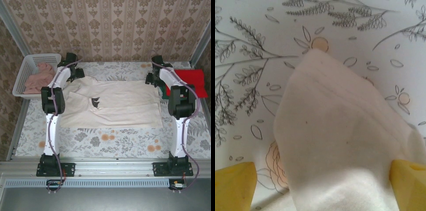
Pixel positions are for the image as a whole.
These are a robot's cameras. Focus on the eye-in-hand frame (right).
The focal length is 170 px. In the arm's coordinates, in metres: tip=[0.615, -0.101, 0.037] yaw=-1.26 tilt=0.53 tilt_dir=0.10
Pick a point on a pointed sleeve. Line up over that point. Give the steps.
Pointed sleeve: at (331, 127)
Going straight down, the gripper lands at: (323, 168)
Offset right in the image ≈ 0.005 m
Offset up in the image ≈ 0.022 m
Image right, in the arm's axes = (cos(yaw), sin(yaw)) = (cos(-1.26), sin(-1.26)) = (0.306, -0.952)
Image up, in the arm's axes = (-sin(yaw), cos(yaw)) = (0.952, 0.306)
Move = offset right * image right + offset up * image up = 0.005 * (0.306, -0.952) + 0.022 * (0.952, 0.306) = (0.022, 0.002) m
Goal = tip + move = (0.615, -0.101) + (0.022, 0.002) = (0.637, -0.099) m
Distance to move = sqrt(0.022^2 + 0.002^2) = 0.022 m
Lined up to begin with (within 0.02 m)? 0.022 >= 0.02, so no
